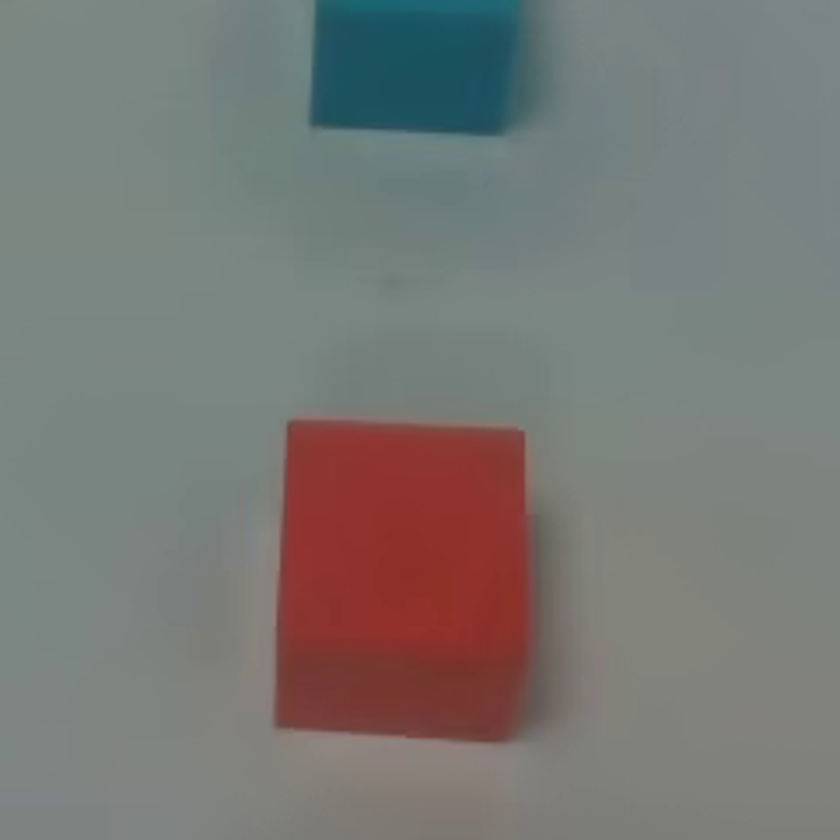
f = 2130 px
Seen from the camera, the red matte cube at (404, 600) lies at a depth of 34.3 centimetres.
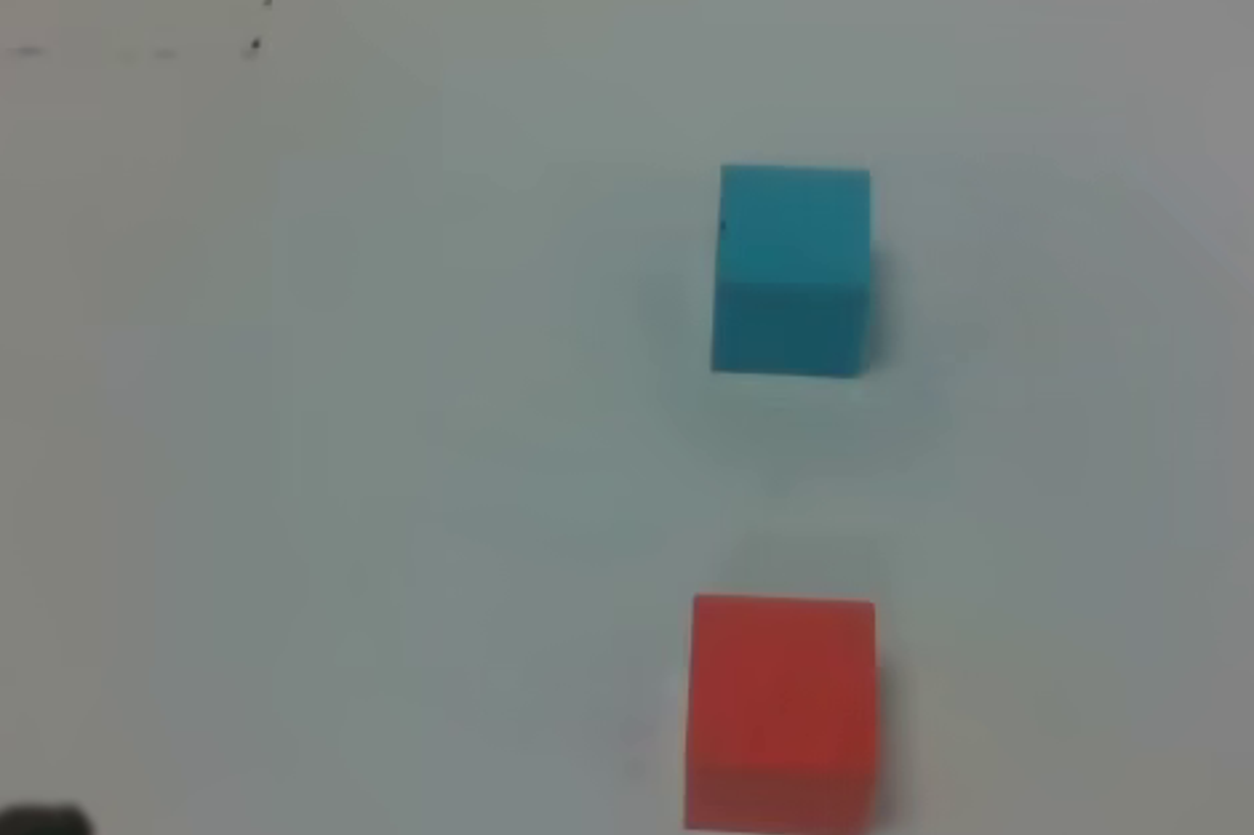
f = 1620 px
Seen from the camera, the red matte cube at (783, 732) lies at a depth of 34.3 centimetres.
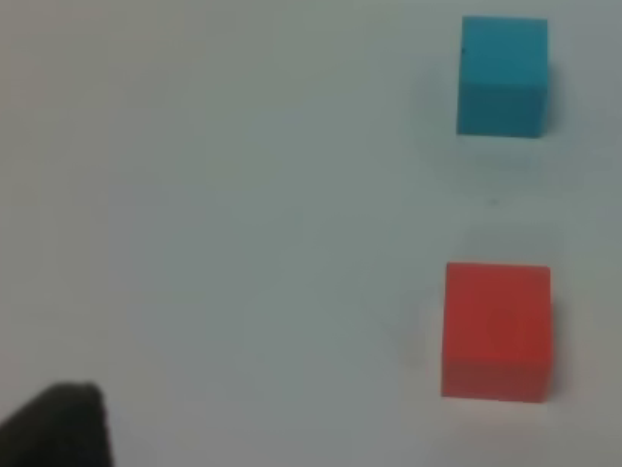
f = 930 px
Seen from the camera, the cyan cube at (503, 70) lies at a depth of 41.6 centimetres.
